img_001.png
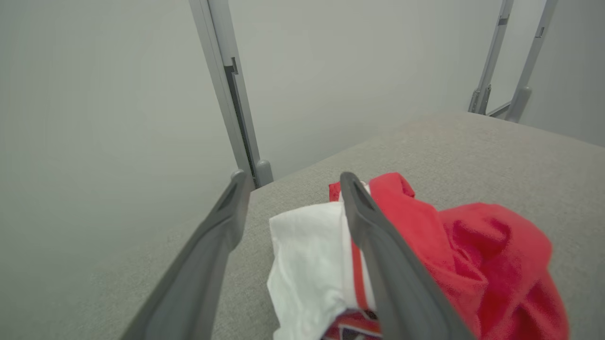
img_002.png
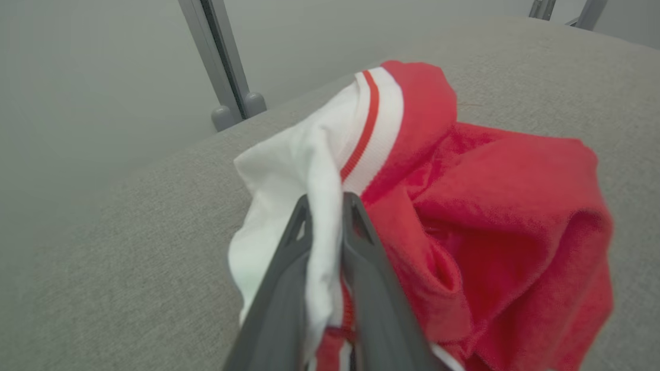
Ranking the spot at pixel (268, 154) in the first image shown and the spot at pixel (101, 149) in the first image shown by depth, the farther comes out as the spot at pixel (268, 154) in the first image shown.
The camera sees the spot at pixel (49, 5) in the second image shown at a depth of thirty-three centimetres.
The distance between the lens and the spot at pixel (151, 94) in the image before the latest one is forty-one centimetres.
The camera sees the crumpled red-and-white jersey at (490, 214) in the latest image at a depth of eight centimetres.
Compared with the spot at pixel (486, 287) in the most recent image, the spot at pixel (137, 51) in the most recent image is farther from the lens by thirty-two centimetres.
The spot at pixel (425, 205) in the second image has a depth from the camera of ten centimetres.
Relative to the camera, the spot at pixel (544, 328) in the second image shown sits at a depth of eight centimetres.
